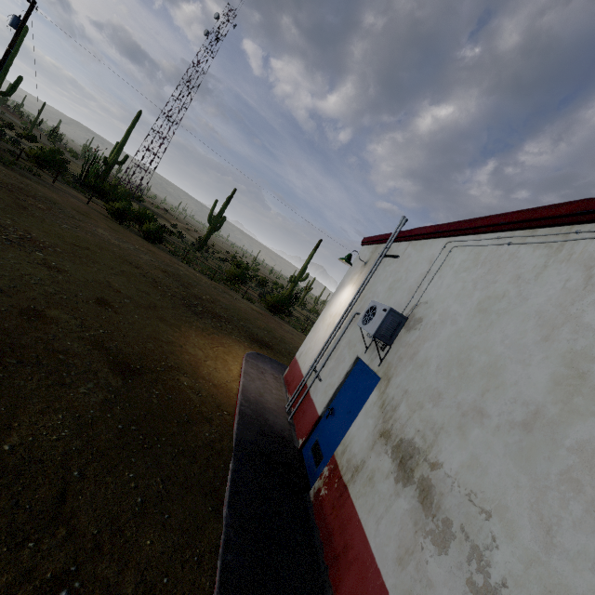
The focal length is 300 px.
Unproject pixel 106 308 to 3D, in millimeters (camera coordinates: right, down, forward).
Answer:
(-4423, 247, 6887)

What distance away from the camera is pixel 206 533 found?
10.5 ft

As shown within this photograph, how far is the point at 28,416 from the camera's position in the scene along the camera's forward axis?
3307mm

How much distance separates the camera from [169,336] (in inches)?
292

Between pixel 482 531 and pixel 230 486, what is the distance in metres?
2.96

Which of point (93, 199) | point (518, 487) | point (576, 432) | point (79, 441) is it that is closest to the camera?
point (576, 432)

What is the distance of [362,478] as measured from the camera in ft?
12.7

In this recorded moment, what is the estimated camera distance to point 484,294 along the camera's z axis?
368 cm

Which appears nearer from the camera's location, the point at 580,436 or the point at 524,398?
the point at 580,436

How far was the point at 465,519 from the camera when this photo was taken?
2.52 m

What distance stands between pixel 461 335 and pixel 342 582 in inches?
122

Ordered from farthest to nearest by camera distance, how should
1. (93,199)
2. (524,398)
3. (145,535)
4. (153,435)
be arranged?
1. (93,199)
2. (153,435)
3. (145,535)
4. (524,398)

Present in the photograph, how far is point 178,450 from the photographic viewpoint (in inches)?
162

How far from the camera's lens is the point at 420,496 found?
9.84ft

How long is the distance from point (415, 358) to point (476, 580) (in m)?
2.36

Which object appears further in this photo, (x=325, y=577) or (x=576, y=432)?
(x=325, y=577)

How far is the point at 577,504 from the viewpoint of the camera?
197cm

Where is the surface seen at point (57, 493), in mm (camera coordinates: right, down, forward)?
(-2223, 1810, 2752)

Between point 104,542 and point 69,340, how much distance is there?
3.46m

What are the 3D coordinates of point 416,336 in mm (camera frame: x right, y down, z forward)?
(1780, 575, 4434)

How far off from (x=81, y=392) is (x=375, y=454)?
159 inches

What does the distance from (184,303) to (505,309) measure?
9855mm

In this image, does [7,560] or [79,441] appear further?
[79,441]
